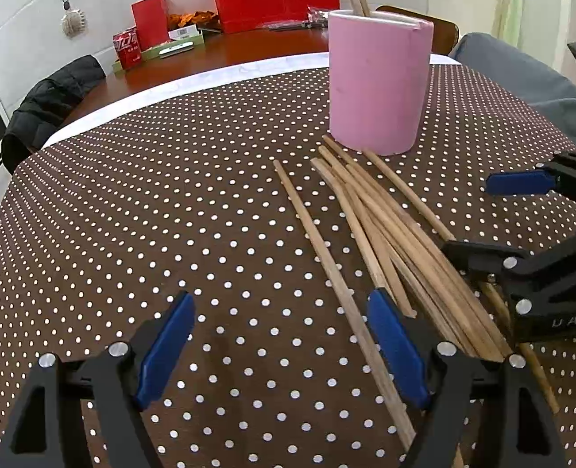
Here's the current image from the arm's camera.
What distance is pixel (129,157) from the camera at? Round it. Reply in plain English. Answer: Looks like 23 cm.
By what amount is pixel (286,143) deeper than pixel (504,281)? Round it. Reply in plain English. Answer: 13 cm more distance.
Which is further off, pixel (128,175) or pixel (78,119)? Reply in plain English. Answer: Pixel (78,119).
